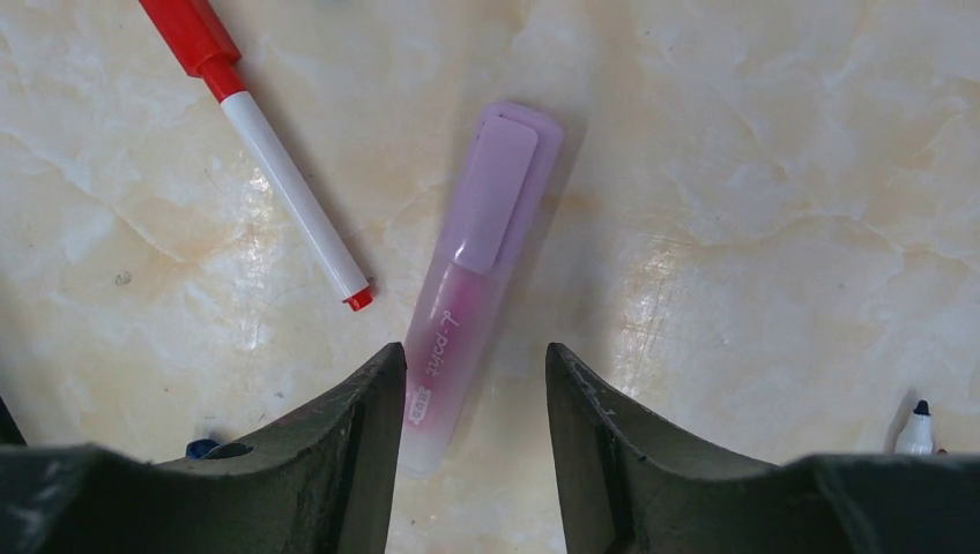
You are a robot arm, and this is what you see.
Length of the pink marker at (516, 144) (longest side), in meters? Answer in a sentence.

The longest visible dimension of the pink marker at (516, 144) is 0.115m.

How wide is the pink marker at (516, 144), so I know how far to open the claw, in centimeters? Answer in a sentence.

For the pink marker at (516, 144), the width is 2.2cm.

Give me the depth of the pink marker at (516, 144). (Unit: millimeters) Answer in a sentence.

The pink marker at (516, 144) appears at a camera distance of 130mm.

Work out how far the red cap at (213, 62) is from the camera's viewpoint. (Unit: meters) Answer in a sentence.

Looking through the camera, the red cap at (213, 62) is about 0.139m away.

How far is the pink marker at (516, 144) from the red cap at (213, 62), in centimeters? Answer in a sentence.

The distance from the pink marker at (516, 144) to the red cap at (213, 62) is 8.9cm.

